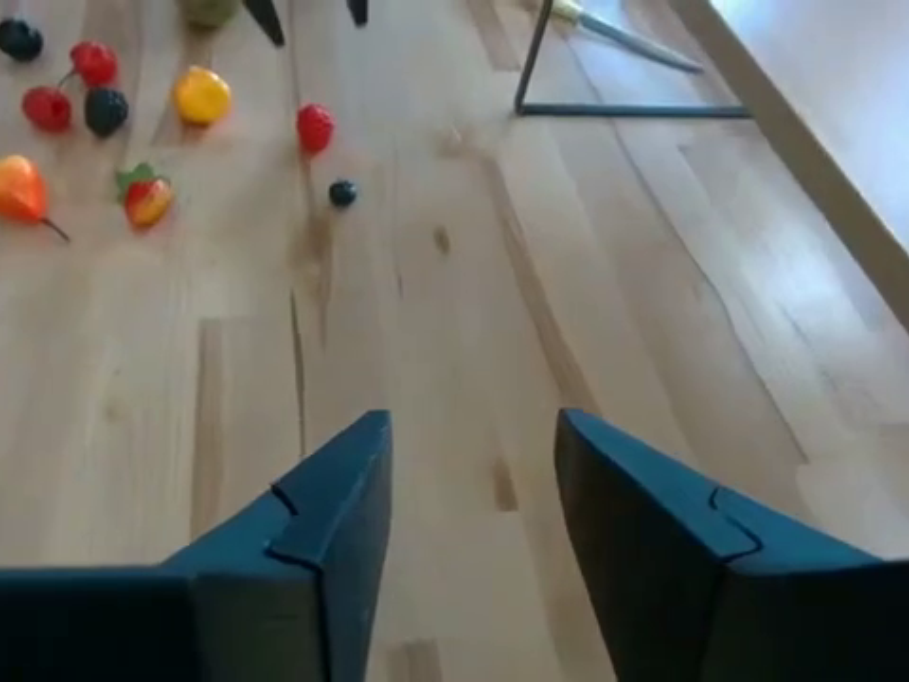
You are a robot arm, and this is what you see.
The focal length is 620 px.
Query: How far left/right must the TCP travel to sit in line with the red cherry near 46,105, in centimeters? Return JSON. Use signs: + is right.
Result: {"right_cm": -22.6}
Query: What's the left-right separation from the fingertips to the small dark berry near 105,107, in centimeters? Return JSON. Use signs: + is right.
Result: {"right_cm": -19.5}
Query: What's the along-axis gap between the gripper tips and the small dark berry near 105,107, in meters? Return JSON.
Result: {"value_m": 0.278}
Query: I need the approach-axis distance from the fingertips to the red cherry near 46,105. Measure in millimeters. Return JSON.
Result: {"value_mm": 274}
